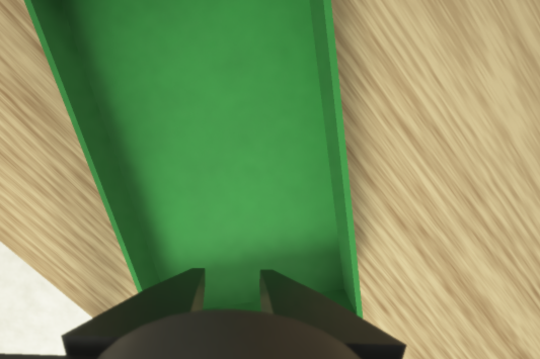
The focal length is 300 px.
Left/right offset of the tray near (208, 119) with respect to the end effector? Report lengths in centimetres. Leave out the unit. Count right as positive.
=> -2.2
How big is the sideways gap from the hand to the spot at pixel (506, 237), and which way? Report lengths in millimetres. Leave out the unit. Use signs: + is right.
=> 243
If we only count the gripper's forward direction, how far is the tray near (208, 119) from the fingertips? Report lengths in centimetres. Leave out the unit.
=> 16.0
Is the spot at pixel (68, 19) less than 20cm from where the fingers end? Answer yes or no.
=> No.
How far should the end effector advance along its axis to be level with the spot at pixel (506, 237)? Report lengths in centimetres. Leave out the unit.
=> 14.8
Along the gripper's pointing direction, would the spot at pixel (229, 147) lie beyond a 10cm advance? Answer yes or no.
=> Yes.
